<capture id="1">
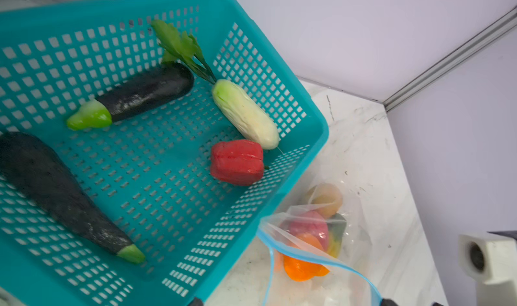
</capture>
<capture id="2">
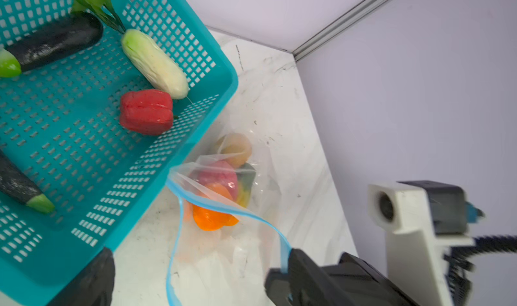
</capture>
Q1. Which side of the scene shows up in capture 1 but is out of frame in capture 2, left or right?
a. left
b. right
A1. a. left

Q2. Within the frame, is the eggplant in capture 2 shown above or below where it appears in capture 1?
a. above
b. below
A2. a. above

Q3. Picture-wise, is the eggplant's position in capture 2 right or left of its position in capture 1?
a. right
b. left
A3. b. left

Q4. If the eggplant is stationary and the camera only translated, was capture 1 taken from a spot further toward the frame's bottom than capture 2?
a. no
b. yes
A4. a. no

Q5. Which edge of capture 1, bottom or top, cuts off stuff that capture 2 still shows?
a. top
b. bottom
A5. b. bottom

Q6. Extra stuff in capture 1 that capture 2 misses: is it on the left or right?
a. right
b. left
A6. b. left

